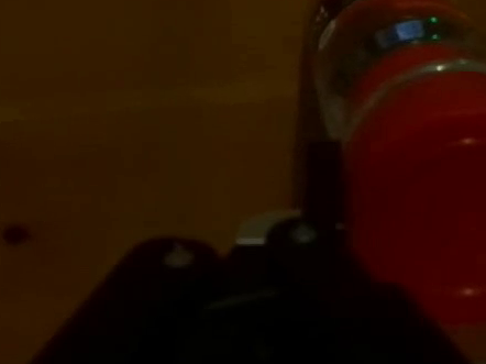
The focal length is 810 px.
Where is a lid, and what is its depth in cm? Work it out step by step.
Location: (466, 169)
Edges: (461, 71), (474, 321)
Size in the image = sqrt((474 - 461)^2 + (321 - 71)^2) = 250 px
Actual size ≈ 5.2 cm
Distance from the camera = focal length * actual size / size in the image = 810 * 5.2 / 250 = 16.8 cm
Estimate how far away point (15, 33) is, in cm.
28.4
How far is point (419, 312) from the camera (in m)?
0.098
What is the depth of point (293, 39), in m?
0.294
